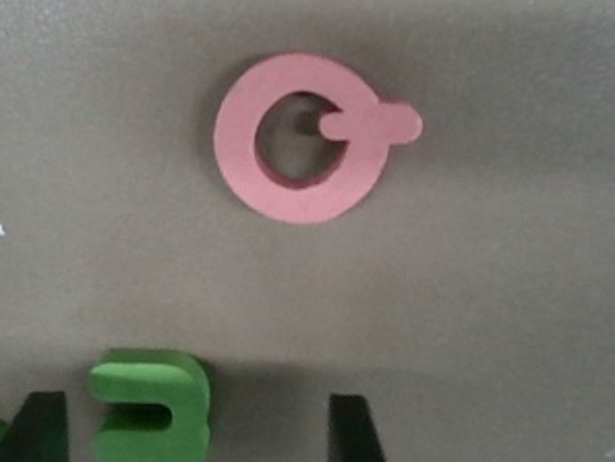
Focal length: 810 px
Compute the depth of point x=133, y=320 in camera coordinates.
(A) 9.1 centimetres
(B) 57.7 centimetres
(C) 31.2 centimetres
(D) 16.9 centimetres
D
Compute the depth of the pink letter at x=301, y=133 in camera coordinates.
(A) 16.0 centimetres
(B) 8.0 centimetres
A
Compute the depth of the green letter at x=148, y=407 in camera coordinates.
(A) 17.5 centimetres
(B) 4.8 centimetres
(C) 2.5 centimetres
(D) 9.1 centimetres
A
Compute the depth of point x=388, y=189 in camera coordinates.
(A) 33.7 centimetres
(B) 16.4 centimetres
B
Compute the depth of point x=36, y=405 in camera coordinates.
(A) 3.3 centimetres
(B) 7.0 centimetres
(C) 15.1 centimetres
C
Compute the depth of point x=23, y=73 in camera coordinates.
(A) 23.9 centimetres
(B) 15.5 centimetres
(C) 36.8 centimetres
B
